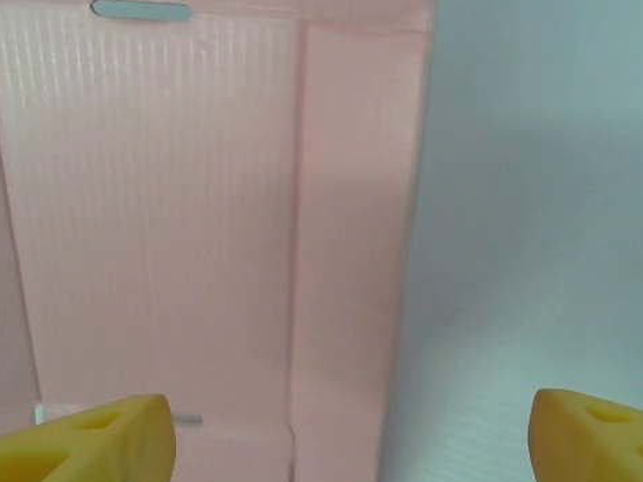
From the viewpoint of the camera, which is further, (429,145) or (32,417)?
(429,145)

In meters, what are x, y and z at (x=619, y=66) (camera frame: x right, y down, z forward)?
(0.121, -0.071, 0.207)

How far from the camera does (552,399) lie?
0.280ft

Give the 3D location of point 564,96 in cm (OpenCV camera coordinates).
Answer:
(10.2, -6.1, 21.5)

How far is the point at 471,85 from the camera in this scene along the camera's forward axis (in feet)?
0.78

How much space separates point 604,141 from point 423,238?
3.21 inches

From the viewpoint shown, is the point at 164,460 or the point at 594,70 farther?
the point at 594,70

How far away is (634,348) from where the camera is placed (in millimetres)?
178

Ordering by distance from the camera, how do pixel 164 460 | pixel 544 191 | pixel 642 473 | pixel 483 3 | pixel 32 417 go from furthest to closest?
pixel 483 3
pixel 544 191
pixel 32 417
pixel 164 460
pixel 642 473

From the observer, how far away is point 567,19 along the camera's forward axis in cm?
22.4

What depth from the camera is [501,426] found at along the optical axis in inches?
7.56

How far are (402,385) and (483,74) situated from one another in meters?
0.14

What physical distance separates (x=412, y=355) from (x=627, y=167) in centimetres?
11.1

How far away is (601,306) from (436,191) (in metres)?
0.08

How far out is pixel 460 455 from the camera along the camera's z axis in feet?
0.65

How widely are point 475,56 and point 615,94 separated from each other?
65mm

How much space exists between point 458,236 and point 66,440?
17.4 cm

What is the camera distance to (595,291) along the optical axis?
0.19m

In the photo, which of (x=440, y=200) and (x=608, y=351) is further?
(x=440, y=200)

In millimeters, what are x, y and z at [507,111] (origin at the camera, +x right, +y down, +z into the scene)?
(81, -57, 226)

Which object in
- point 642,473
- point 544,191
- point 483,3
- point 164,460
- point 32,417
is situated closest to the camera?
point 642,473

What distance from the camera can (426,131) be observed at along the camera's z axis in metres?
0.24

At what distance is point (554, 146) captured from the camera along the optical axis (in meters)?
0.21
